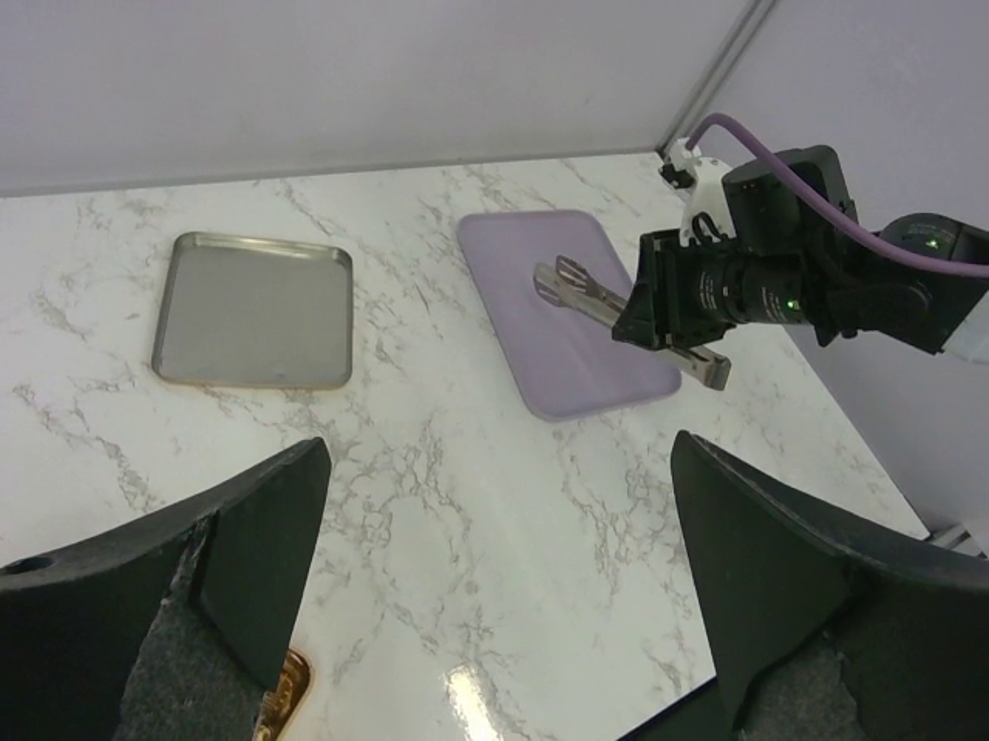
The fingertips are 16.9 inches off the work surface.
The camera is 22.0 inches above the work surface.
